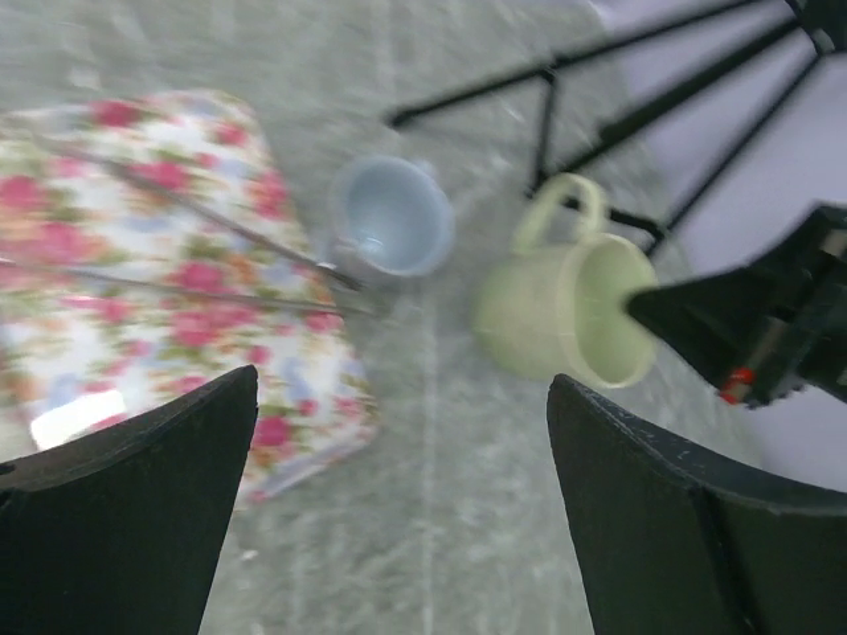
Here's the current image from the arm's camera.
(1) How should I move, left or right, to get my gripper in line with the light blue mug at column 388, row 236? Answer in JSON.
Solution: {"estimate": "left"}
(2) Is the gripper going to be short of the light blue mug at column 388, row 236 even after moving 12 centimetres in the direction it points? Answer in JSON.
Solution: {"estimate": true}
